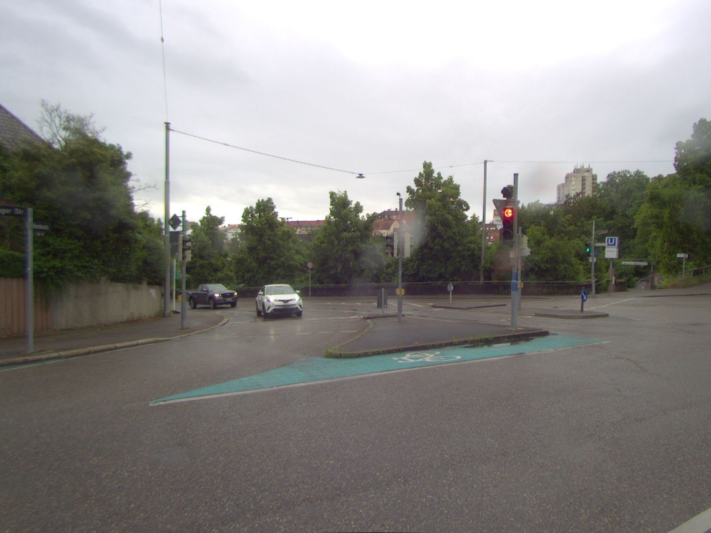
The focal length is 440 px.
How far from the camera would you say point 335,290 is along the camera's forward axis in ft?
128

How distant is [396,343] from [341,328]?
467 centimetres

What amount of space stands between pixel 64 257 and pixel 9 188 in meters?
2.28

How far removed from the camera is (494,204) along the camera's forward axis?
454 inches

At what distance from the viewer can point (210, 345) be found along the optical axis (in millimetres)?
10273

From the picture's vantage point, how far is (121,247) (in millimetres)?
16485

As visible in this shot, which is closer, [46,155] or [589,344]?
[589,344]

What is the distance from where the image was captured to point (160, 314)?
20.6 meters

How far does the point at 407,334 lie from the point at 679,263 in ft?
88.9

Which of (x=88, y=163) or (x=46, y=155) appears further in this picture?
(x=46, y=155)

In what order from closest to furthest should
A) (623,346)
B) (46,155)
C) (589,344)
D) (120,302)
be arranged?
(623,346) < (589,344) < (46,155) < (120,302)

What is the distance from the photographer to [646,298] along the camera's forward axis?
65.9 feet

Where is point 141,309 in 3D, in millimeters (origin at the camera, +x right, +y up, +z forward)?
(-9025, -1746, 18951)

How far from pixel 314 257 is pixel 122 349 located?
1229 inches

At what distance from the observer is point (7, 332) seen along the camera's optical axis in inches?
490

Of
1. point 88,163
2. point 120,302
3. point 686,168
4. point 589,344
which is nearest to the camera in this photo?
point 589,344

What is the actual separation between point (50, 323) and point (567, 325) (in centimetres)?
1550

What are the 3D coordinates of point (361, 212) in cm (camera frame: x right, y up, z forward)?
(62, 482, 4063)

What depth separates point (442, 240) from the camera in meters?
32.8

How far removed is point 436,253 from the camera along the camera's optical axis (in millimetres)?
35294

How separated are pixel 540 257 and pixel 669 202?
11191 millimetres

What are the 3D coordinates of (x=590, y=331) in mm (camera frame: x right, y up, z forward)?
(5962, -1572, 10780)

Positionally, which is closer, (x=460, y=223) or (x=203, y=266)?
(x=460, y=223)
